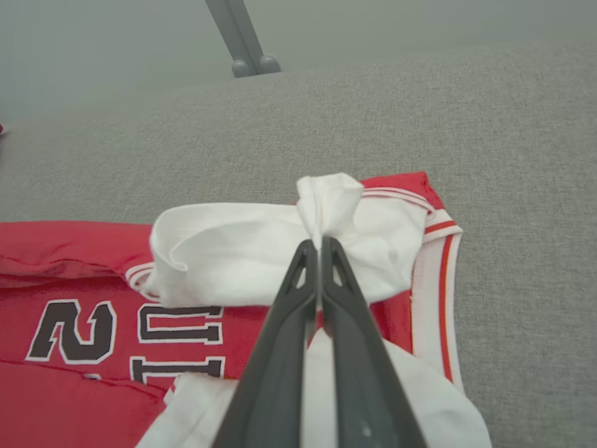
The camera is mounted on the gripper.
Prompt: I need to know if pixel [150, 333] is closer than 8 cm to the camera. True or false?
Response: False

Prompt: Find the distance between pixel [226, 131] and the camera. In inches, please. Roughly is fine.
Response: 11 in

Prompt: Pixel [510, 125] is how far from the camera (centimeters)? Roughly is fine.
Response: 21 cm

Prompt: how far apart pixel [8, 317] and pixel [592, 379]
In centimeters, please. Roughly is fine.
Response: 38 cm

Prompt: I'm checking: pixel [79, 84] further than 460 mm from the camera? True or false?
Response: True

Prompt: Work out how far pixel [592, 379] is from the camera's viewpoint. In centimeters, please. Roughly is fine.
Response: 13 cm

